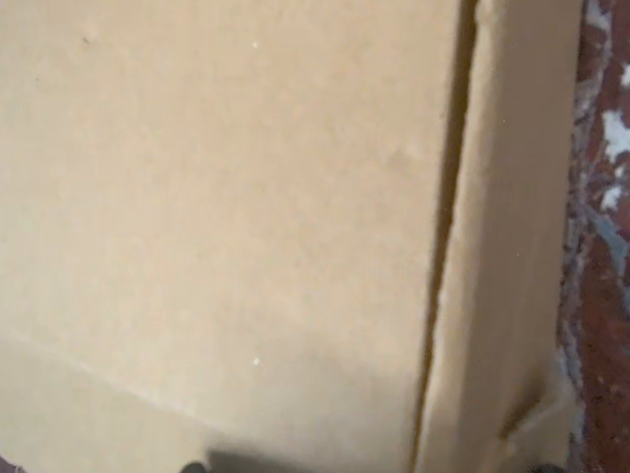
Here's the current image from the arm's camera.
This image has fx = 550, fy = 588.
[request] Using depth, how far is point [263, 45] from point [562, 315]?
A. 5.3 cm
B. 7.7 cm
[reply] B
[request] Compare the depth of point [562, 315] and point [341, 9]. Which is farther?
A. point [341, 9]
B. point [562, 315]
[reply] B
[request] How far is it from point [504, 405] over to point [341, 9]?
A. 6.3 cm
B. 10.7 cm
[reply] A
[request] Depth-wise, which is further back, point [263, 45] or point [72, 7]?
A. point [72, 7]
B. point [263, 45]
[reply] A
